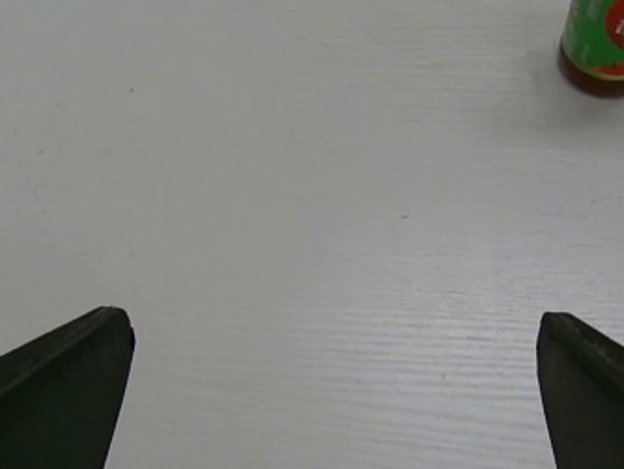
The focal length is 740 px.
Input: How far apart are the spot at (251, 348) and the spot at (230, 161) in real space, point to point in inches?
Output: 4.3 inches.
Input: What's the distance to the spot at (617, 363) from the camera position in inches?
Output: 4.2 inches.
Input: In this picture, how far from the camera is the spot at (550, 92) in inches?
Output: 15.8 inches.
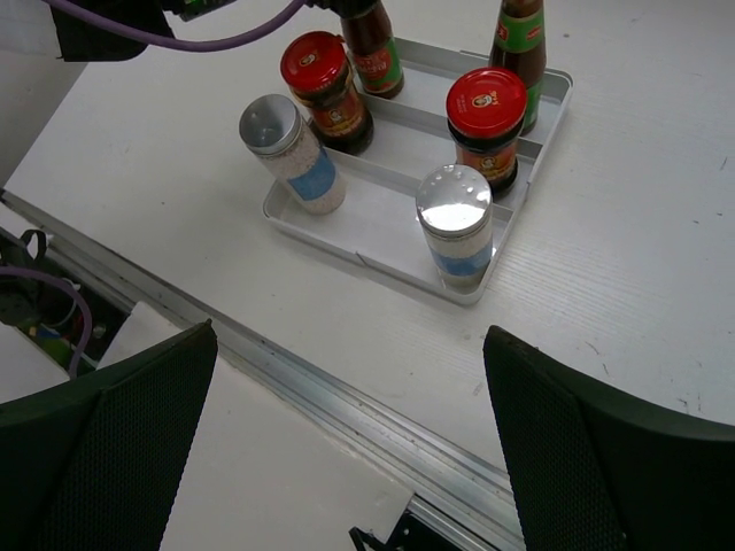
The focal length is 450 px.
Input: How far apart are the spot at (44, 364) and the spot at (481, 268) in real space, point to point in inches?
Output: 22.6 inches.
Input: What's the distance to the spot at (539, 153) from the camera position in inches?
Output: 18.8 inches.
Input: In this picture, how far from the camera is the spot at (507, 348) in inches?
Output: 4.9 inches.
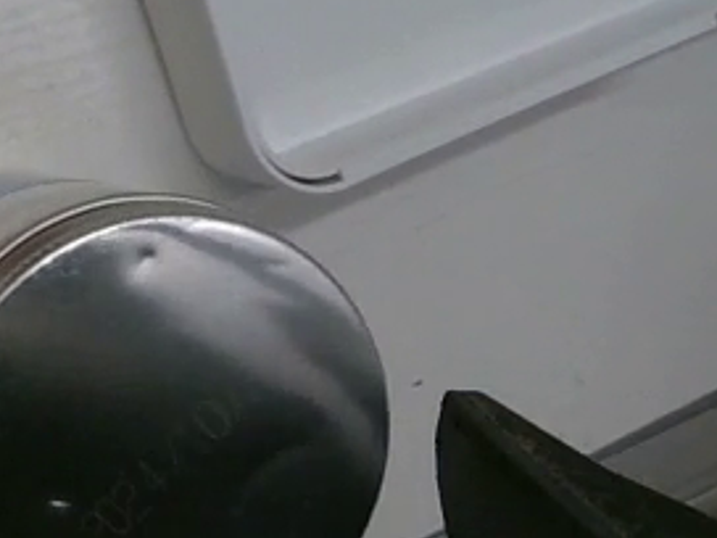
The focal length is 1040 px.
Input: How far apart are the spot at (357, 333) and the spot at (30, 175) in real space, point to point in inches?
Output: 5.9 inches.
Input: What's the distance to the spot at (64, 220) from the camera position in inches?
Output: 4.6 inches.
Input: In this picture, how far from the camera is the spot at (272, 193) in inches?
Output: 11.1 inches.
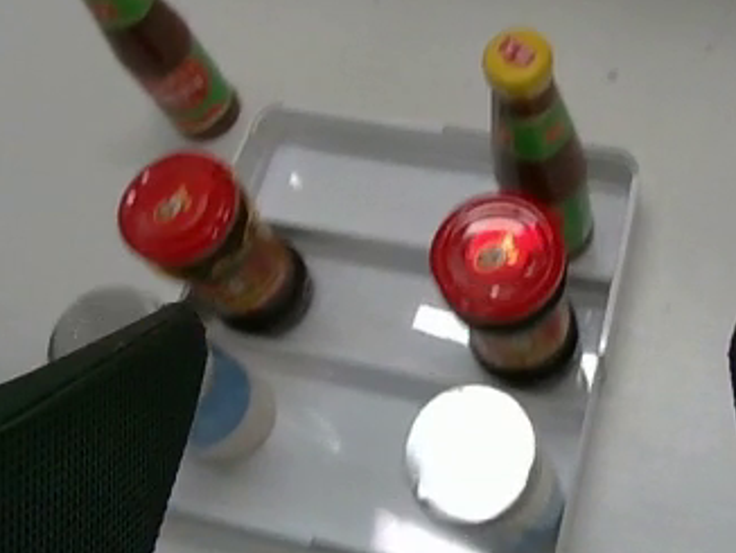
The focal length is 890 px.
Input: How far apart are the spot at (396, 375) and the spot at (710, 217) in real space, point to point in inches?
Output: 8.8 inches.
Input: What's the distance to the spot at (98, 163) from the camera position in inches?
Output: 27.8 inches.
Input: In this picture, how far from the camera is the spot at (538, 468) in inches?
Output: 14.7 inches.
